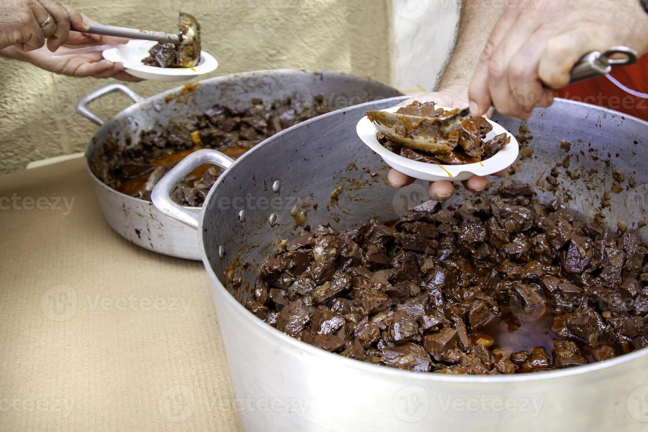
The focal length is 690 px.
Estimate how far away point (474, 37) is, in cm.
96.1
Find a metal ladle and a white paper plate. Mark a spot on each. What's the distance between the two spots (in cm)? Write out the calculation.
Metal ladle: at (442, 126), depth: about 70.9 cm
White paper plate: at (440, 169), depth: about 72.3 cm
Difference in the image plane: about 4.3 cm
Depth difference = 72.3 - 70.9 = 1.4 cm
Distance = sqrt(difference in the image plane^2 + depth difference^2) = sqrt(4.3^2 + 1.4^2) = 4.5 cm
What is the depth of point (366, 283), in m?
0.803
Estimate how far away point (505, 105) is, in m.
0.691
